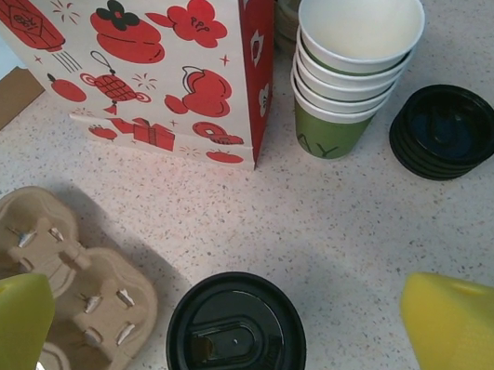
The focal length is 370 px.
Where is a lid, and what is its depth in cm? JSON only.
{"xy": [233, 324], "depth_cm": 22.6}
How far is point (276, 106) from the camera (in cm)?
44.5
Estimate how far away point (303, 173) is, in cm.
40.0
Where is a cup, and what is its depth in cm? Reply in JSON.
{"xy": [362, 21], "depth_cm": 29.8}
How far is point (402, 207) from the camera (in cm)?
37.0
